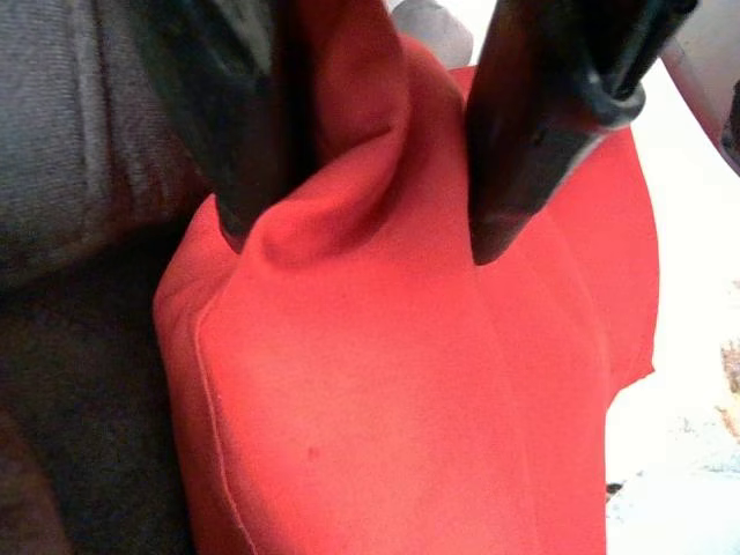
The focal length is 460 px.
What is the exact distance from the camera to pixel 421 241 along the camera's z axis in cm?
6.7

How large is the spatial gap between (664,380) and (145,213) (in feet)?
2.245

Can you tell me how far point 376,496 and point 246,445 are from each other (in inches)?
0.94

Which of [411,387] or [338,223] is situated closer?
[338,223]

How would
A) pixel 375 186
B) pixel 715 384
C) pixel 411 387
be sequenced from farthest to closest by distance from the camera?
pixel 715 384, pixel 411 387, pixel 375 186

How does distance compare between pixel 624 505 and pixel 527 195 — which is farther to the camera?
pixel 624 505

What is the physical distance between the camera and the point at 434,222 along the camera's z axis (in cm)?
6.7

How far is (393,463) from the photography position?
0.080 meters

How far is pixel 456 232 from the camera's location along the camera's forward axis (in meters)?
0.069

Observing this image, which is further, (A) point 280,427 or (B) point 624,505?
(B) point 624,505

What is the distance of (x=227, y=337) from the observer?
77mm

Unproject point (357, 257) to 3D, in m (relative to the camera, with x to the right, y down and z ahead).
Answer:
(-0.002, -0.003, 0.067)

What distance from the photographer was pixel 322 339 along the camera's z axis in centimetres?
7.5

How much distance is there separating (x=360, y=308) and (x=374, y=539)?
4.1 cm

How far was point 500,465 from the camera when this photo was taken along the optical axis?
0.320 ft

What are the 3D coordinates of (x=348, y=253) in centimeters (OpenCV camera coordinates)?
(-0.4, -0.3, 6.6)

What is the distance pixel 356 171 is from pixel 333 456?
0.047m

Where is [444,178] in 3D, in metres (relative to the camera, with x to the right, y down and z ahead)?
(0.010, -0.014, 0.067)

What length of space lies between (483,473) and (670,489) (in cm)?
72.6

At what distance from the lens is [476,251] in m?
0.080

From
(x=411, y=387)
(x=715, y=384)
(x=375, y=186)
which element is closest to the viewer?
(x=375, y=186)

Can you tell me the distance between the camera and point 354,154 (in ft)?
0.197
